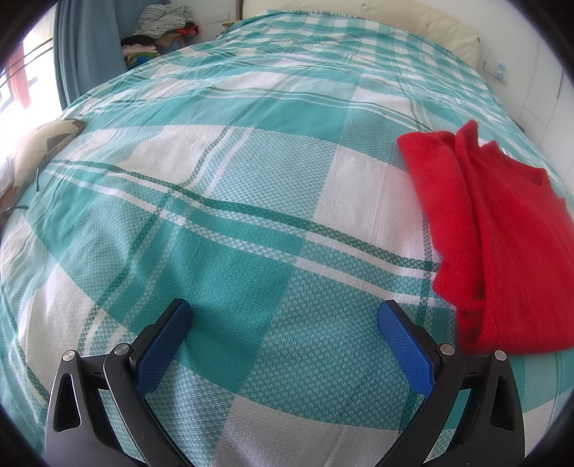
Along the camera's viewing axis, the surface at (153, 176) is 140 millimeters out.
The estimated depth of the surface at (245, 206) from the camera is 124 millimeters.
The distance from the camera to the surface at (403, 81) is 332 millimeters.
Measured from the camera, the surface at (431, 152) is 125 millimeters away.
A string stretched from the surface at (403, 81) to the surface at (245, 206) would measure 468 millimeters.
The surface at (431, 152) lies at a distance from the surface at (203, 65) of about 548 millimeters.
